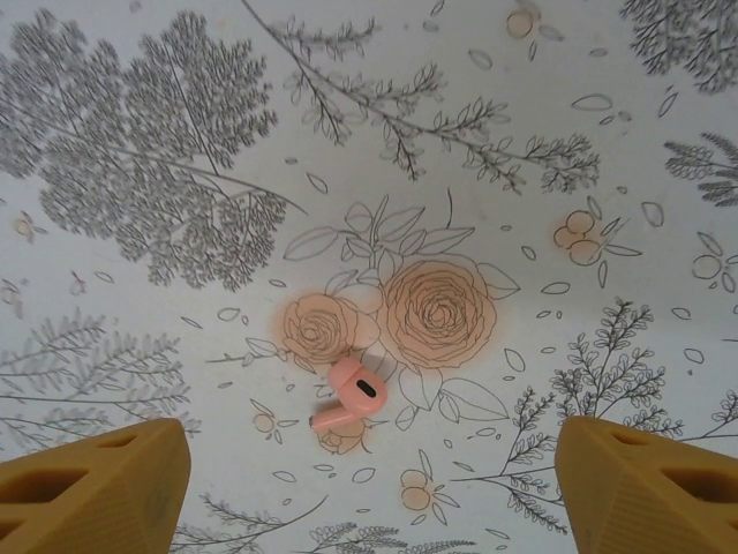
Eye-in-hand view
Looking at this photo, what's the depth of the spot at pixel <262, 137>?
149 mm
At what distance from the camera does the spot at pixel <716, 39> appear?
128 mm
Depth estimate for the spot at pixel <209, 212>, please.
157 mm
